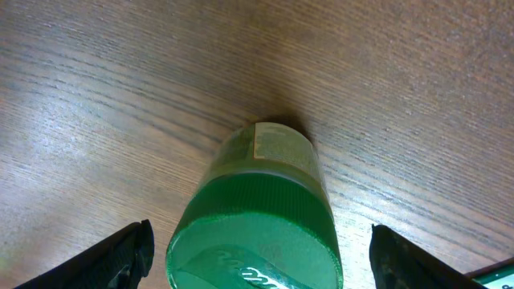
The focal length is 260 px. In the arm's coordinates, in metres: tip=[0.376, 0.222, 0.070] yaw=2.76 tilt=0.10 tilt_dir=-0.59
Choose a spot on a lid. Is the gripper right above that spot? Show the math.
Lid: at (254, 240)
Going straight down, the gripper lands at: (254, 239)
Offset right in the image ≈ 0.001 m
Offset up in the image ≈ 0.013 m
Image right, in the arm's axes = (cos(yaw), sin(yaw)) = (cos(2.76), sin(2.76)) = (-0.928, 0.372)
Image up, in the arm's axes = (-sin(yaw), cos(yaw)) = (-0.372, -0.928)
Move = offset right · image right + offset up · image up = 0.001 · (-0.928, 0.372) + 0.013 · (-0.372, -0.928) = (-0.006, -0.012) m
Target = tip + move = (0.376, 0.222) + (-0.006, -0.012) = (0.370, 0.210) m
Length of the move = √((-0.006)² + (-0.012)²) = 0.013 m
Lined up (within 0.02 m)? 0.013 < 0.02, so yes
